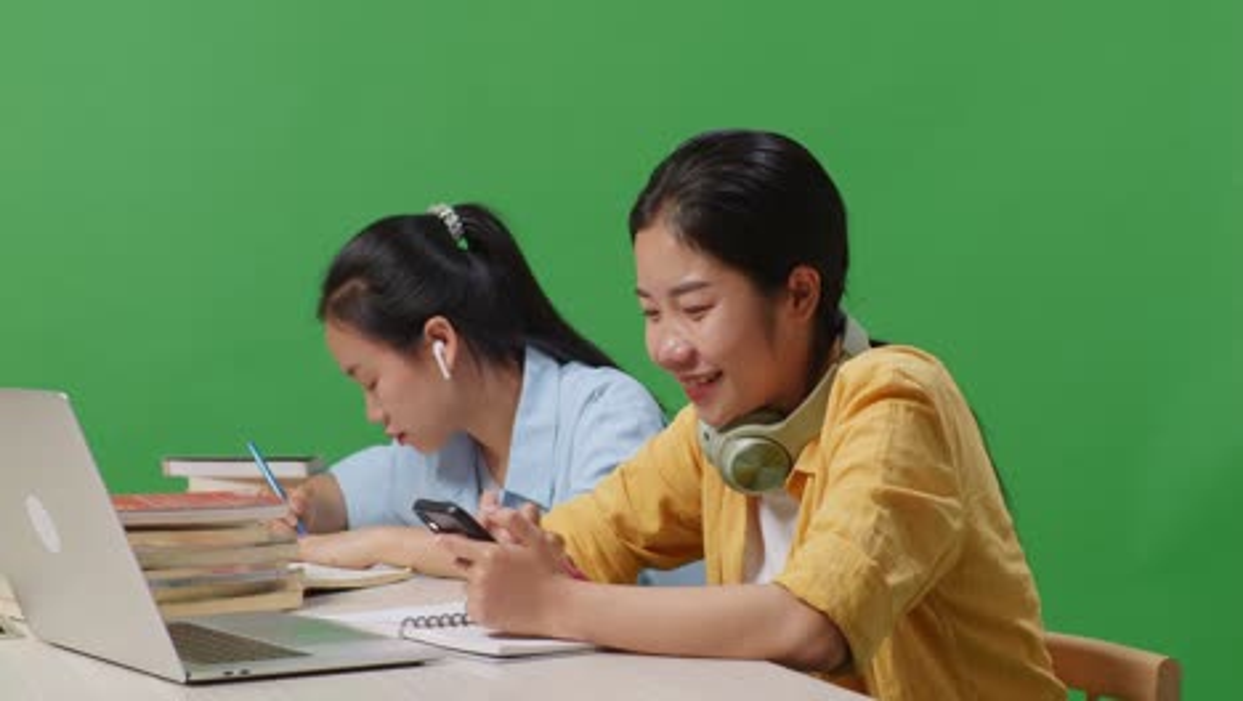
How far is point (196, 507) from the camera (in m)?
2.82
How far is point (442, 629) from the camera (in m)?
2.62
